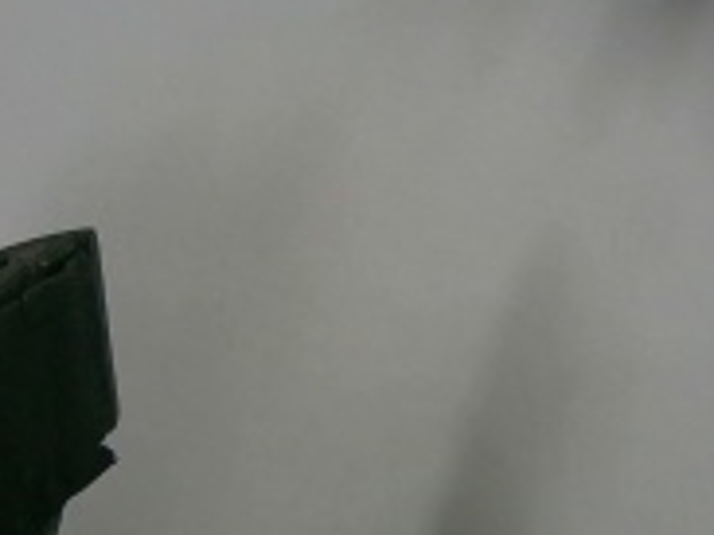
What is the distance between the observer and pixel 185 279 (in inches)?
7.97

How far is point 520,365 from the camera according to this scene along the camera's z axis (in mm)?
195

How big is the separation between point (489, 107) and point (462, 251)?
0.143 ft

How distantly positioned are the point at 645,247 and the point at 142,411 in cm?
12.5

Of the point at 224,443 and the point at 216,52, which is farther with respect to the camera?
the point at 216,52

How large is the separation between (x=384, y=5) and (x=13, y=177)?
0.349 feet

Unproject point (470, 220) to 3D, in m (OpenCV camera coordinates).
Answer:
(0.028, -0.012, 0.209)

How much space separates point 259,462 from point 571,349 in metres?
0.075

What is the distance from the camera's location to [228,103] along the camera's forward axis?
222 millimetres

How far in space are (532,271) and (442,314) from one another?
0.082ft

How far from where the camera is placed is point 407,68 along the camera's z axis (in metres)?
0.228

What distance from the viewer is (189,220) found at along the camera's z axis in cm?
20.8

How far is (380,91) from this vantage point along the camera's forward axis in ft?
0.737

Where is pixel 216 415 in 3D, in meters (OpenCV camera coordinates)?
(-0.030, 0.032, 0.190)

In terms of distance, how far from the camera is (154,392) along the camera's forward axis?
192 mm

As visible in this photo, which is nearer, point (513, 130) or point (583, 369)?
point (583, 369)

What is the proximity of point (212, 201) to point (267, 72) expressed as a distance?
4.0 centimetres

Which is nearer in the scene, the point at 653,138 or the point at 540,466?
the point at 540,466

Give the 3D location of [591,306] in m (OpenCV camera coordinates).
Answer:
(0.057, 0.009, 0.201)

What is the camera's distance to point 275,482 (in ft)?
0.604

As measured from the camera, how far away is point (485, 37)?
23.3cm
